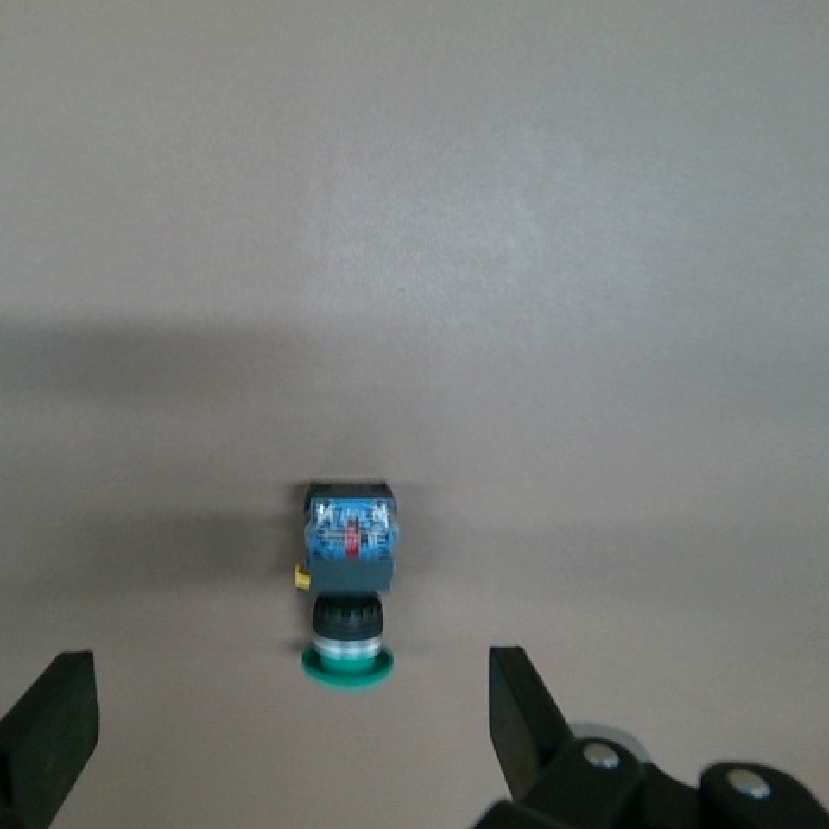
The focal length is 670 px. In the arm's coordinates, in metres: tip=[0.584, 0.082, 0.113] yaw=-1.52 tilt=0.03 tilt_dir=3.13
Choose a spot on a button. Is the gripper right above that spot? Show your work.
Button: pixel (349, 588)
Where the gripper would land: (306, 547)
Gap right in the picture ≈ 0.016 m
Gap up in the picture ≈ -0.017 m
Picture right, in the arm's axes = (cos(yaw), sin(yaw)) = (cos(-1.52), sin(-1.52)) = (0.051, -0.999)
Picture up, in the arm's axes = (-sin(yaw), cos(yaw)) = (0.999, 0.051)
Move = gap right × picture right + gap up × picture up = 0.016 × (0.051, -0.999) + (-0.017) × (0.999, 0.051) = (-0.016, -0.017) m
Goal = tip + move = (0.584, 0.082) + (-0.016, -0.017) = (0.568, 0.065) m
Length of the move = √((-0.016)² + (-0.017)²) = 0.023 m
Lined up (within 0.02 m)? 0.023 ≥ 0.02, so no
